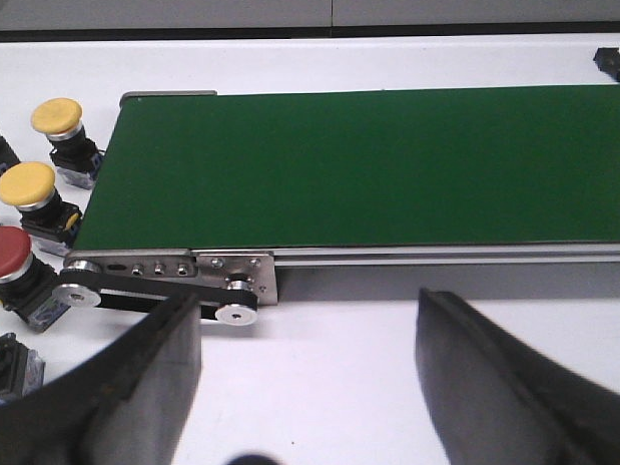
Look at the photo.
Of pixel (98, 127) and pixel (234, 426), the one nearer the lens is pixel (234, 426).
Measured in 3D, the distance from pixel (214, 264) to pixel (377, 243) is 10 centimetres.
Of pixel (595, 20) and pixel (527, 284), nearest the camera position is pixel (527, 284).
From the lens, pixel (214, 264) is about 31 centimetres away.
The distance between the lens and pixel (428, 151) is 35 centimetres.
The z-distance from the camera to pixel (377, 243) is 31 centimetres.
